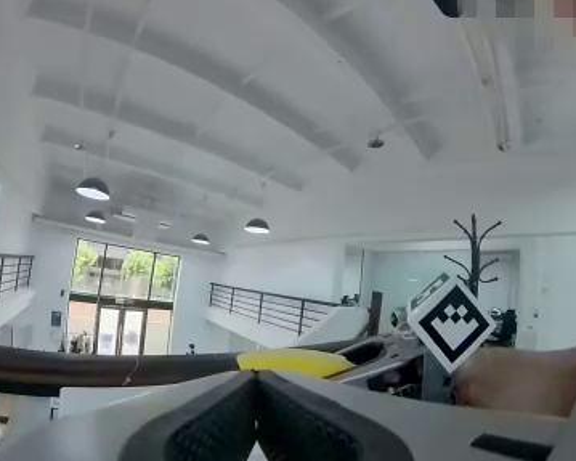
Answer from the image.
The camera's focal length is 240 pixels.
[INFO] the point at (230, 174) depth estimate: 524 cm
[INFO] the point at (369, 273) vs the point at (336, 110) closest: The point at (336, 110)
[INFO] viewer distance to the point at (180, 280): 591 cm
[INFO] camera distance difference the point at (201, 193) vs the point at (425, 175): 152 cm
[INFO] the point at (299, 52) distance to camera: 250 cm
